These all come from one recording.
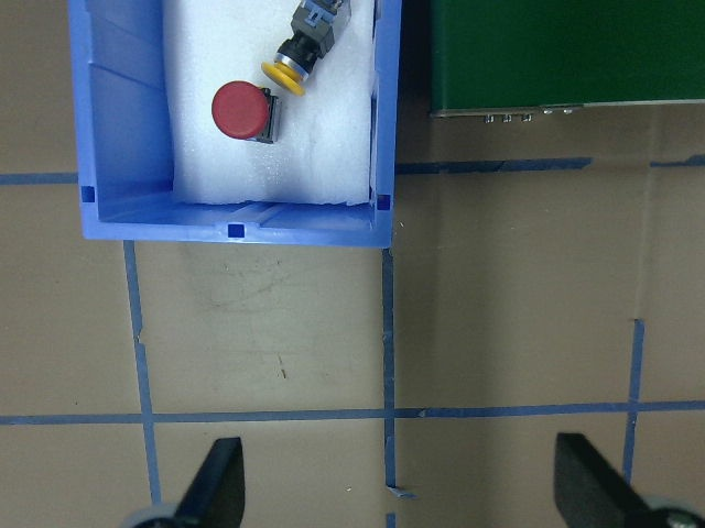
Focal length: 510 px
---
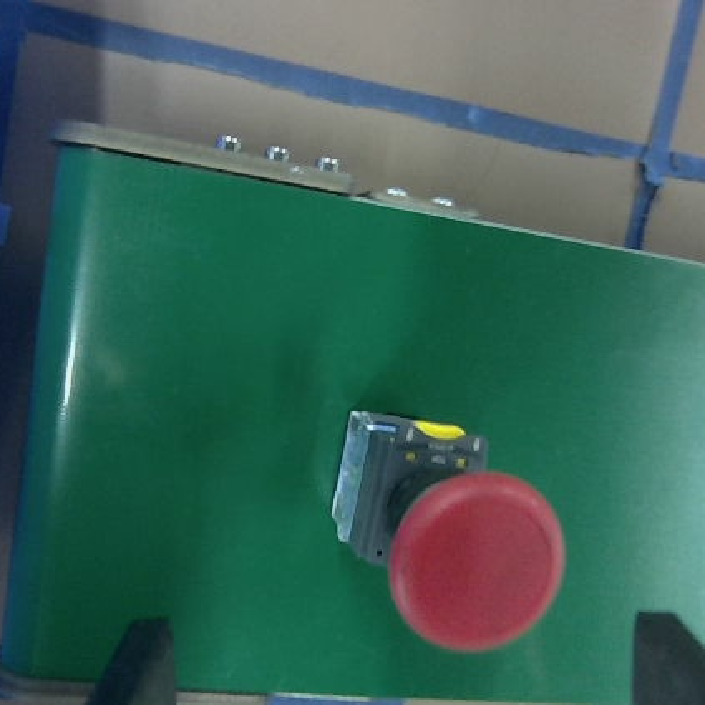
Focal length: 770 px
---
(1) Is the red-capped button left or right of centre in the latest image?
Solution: right
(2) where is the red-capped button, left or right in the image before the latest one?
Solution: left
